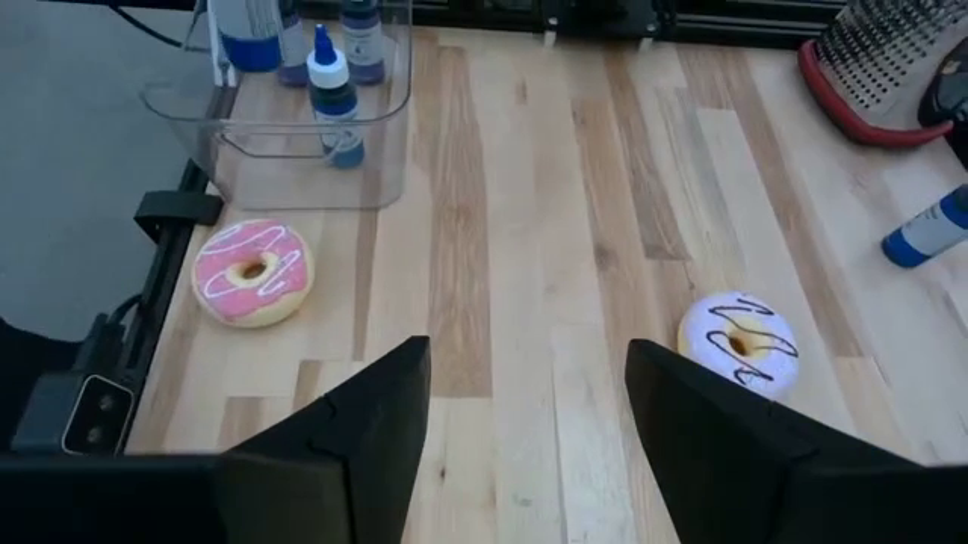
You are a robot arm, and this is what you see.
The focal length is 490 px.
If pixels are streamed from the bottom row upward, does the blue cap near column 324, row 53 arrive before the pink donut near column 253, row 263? no
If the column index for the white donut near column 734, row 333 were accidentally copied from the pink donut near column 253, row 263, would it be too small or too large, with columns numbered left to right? too small
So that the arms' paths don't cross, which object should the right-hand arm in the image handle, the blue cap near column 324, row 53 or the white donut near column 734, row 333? the white donut
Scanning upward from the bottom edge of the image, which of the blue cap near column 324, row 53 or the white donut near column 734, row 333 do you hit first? the white donut
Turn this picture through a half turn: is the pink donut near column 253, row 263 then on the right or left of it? right
